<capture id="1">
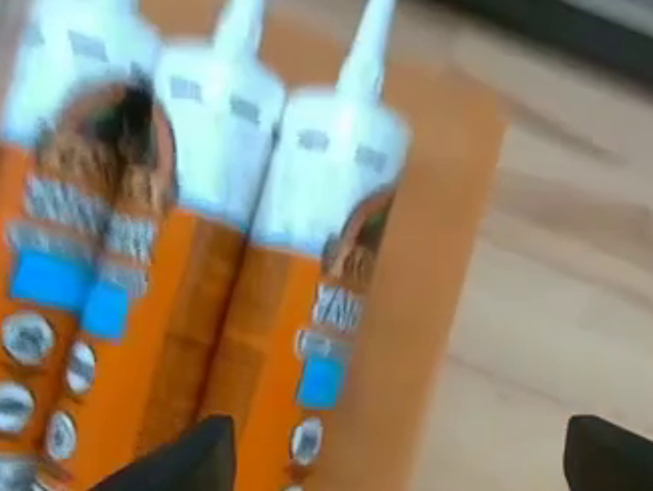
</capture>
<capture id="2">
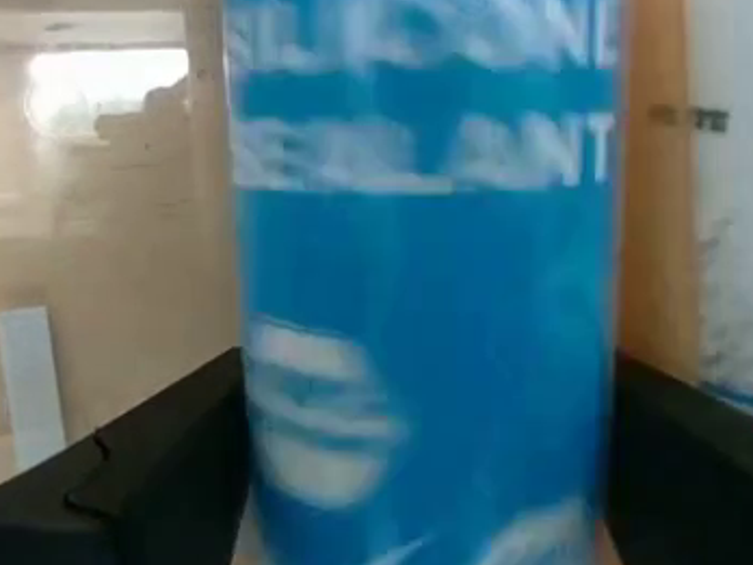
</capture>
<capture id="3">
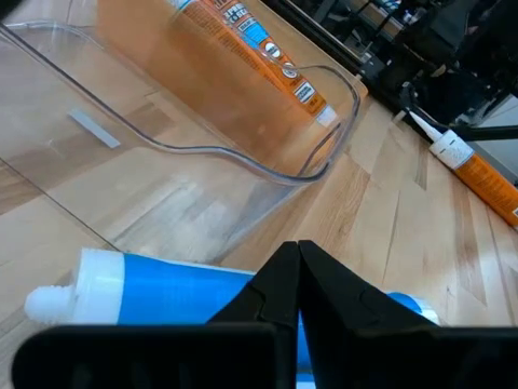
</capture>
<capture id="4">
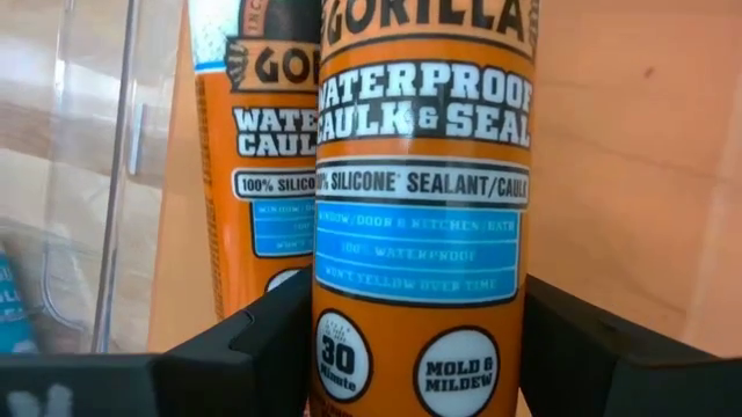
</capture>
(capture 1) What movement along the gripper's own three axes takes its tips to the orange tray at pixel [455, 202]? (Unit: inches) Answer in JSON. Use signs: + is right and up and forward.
{"right_in": 1.6, "up_in": 0.2, "forward_in": 7.0}
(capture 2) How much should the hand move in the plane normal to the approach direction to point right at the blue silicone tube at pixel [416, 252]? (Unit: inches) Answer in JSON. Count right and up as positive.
{"right_in": -0.2, "up_in": 1.2}
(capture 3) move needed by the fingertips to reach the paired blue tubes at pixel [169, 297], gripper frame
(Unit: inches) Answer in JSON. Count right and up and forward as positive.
{"right_in": -2.1, "up_in": -1.5, "forward_in": 1.2}
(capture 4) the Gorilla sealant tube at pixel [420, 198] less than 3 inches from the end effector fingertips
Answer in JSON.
{"estimate": true}
